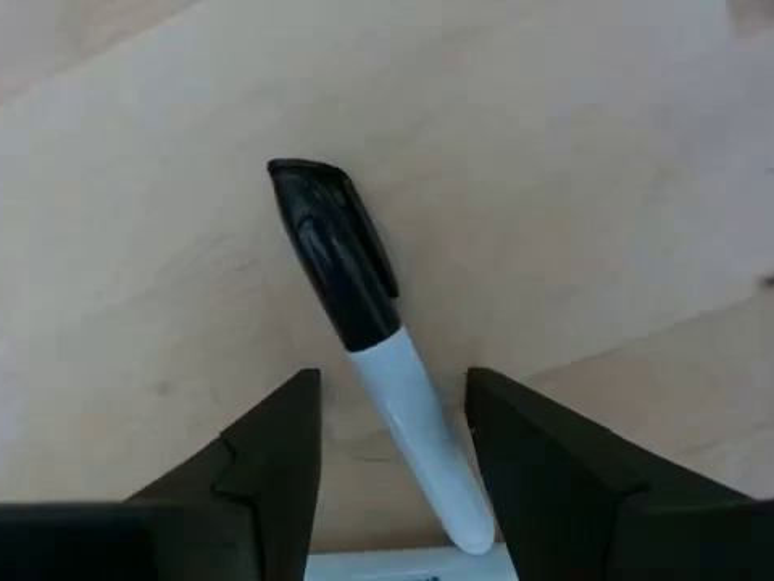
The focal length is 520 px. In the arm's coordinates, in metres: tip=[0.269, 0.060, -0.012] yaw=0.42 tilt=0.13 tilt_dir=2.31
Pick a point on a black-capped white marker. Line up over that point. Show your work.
Black-capped white marker: pixel (379, 380)
Where the gripper would land: (391, 386)
Offset right in the image ≈ -0.002 m
Offset up in the image ≈ 0.004 m
Image right, in the arm's axes = (cos(yaw), sin(yaw)) = (cos(0.42), sin(0.42)) = (0.913, 0.408)
Image up, in the arm's axes = (-sin(yaw), cos(yaw)) = (-0.408, 0.913)
Move = offset right * image right + offset up * image up = -0.002 * (0.913, 0.408) + 0.004 * (-0.408, 0.913) = (-0.003, 0.003) m
Goal = tip + move = (0.269, 0.060) + (-0.003, 0.003) = (0.266, 0.063) m
Length of the move = sqrt((-0.003)^2 + 0.003^2) = 0.004 m
Lined up before the move (within 0.02 m)? 0.004 < 0.02, so yes
